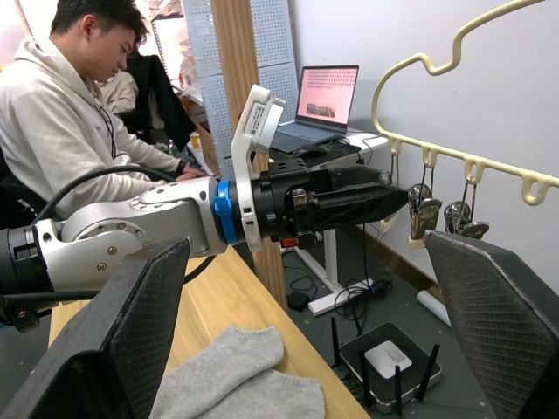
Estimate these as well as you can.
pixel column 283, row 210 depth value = 239 mm
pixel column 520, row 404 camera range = 67 mm
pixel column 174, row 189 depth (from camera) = 248 mm
